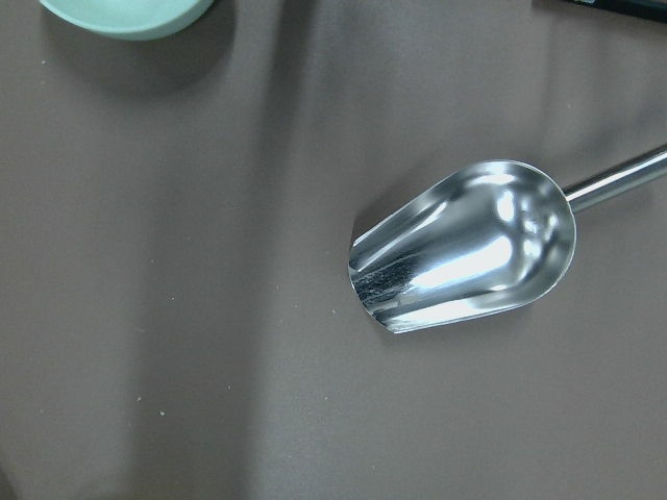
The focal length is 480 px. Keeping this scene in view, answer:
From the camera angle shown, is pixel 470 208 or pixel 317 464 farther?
pixel 317 464

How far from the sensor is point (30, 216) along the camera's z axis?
0.341 metres

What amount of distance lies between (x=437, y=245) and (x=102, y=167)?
24.2 cm

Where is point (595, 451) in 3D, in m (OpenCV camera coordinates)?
(0.193, 0.150, 0.355)

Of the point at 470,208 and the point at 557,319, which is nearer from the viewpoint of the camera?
the point at 470,208

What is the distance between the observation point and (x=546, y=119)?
1.142 ft

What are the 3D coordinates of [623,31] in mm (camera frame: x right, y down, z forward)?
(210, -157, 348)

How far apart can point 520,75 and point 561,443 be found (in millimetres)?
271

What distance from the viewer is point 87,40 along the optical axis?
1.112ft

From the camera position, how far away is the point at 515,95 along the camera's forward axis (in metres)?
0.347

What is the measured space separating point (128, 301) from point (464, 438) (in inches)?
10.32

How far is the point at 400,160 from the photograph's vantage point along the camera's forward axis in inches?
13.64

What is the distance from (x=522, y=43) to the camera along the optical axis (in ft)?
1.137

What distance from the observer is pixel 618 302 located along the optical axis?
1.158 feet

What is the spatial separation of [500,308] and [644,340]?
0.120 meters

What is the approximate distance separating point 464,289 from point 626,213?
13.6 centimetres

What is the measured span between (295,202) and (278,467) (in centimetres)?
19.2

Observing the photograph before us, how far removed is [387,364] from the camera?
350 millimetres

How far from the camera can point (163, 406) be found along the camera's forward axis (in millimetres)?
346

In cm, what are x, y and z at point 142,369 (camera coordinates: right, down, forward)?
(-13.8, 8.7, 34.5)
